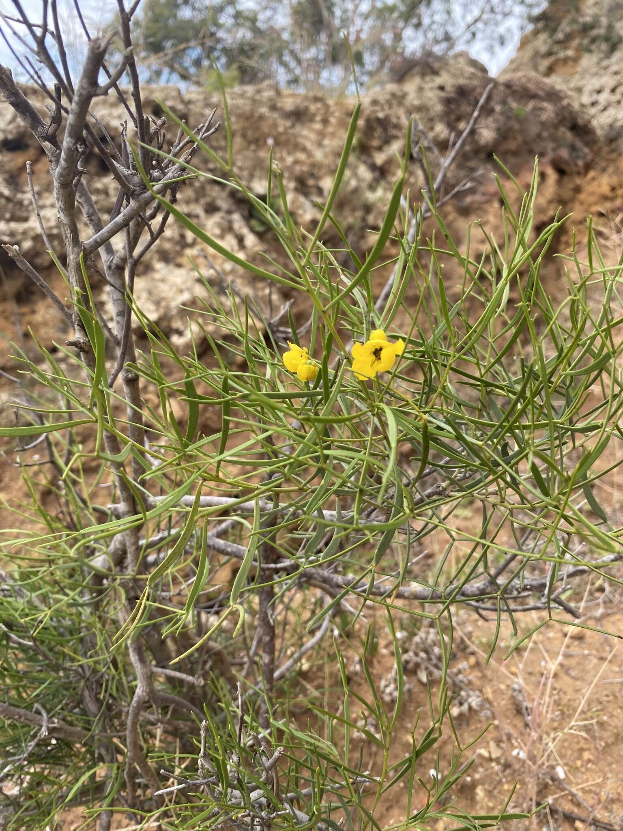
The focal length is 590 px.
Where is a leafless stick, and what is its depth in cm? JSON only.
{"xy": [36, 206], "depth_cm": 31.6}
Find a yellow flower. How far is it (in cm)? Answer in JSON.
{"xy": [374, 355], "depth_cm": 21.4}
